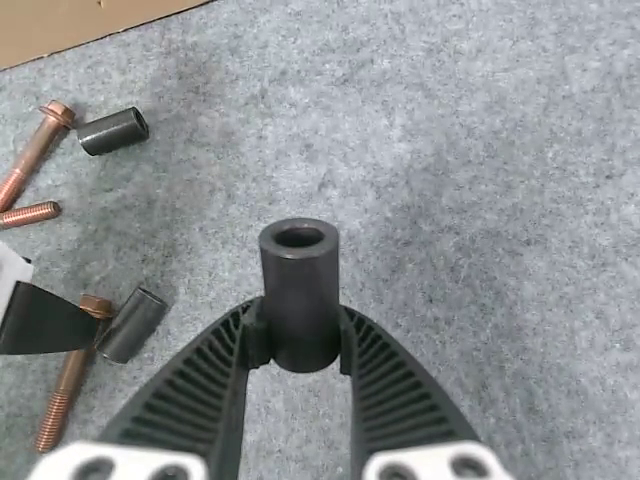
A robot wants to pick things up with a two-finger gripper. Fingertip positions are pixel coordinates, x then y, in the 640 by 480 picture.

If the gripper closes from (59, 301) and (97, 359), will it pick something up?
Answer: No

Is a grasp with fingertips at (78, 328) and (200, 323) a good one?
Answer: No

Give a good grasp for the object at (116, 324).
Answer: [[98, 363], [175, 289]]

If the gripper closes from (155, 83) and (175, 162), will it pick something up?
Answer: No

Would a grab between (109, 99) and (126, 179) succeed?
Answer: Yes

